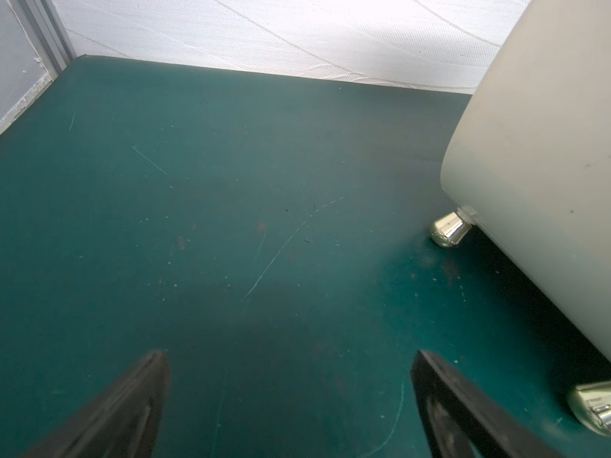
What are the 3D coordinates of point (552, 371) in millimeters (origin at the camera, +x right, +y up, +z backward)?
(160, -87, -178)

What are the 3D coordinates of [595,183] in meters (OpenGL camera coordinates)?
(0.119, 0.018, -0.111)

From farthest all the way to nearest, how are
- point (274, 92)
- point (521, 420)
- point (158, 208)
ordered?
point (274, 92)
point (158, 208)
point (521, 420)

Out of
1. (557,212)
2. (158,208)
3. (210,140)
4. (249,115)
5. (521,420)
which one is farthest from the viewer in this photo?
(249,115)

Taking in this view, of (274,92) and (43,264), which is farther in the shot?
(274,92)

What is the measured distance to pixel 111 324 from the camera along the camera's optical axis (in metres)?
0.149

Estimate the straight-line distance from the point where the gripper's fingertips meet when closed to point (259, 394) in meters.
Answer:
0.063

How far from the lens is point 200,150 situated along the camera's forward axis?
249 millimetres

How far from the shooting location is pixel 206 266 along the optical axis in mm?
180

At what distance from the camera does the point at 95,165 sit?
0.218 metres

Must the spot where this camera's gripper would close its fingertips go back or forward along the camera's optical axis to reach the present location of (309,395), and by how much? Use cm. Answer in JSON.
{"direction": "forward", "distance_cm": 5.0}

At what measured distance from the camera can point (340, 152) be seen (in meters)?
0.279

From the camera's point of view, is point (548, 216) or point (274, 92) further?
point (274, 92)

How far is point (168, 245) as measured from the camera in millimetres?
185

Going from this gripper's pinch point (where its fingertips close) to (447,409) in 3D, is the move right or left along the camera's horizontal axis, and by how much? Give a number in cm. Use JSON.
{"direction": "right", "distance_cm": 4.9}

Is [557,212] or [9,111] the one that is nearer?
[557,212]

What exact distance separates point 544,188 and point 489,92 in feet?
0.175

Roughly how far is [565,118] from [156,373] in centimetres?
18.8

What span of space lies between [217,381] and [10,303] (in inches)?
5.29

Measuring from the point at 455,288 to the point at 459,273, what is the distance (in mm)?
15

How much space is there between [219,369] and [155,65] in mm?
378

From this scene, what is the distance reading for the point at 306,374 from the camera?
0.152 metres

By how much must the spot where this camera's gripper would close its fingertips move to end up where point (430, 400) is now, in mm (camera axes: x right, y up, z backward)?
(49, -8, 3)

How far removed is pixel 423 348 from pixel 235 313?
12.4cm

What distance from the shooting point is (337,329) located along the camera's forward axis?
0.170 meters

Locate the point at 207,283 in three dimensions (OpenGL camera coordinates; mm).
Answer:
(-68, -35, -173)

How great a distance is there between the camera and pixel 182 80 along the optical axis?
1.055 ft
